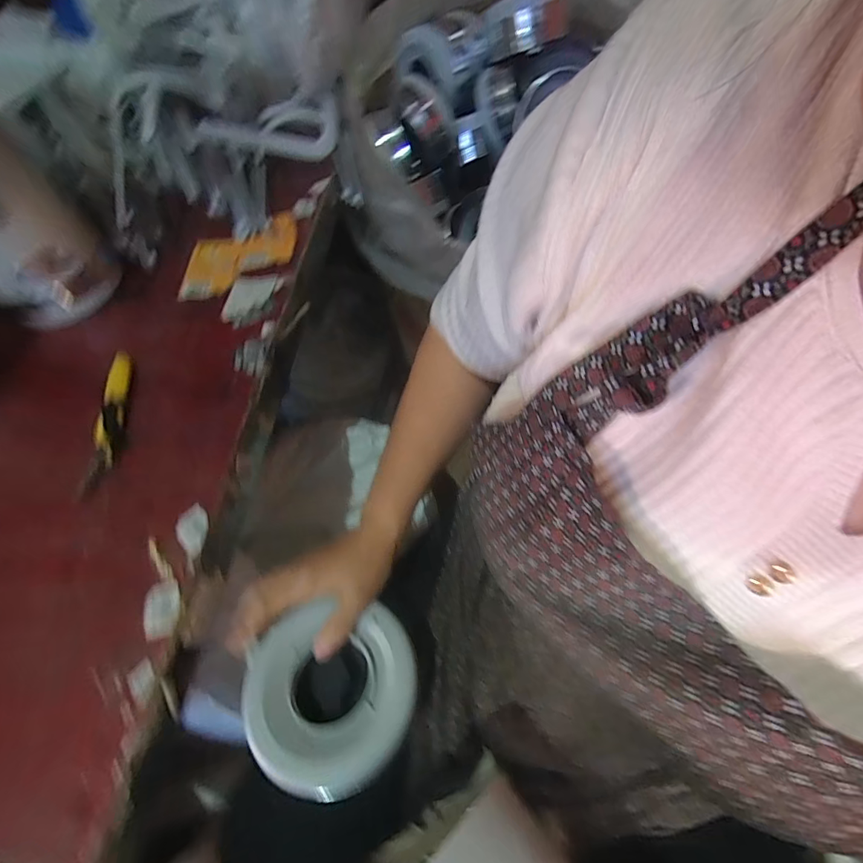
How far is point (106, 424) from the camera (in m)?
0.414
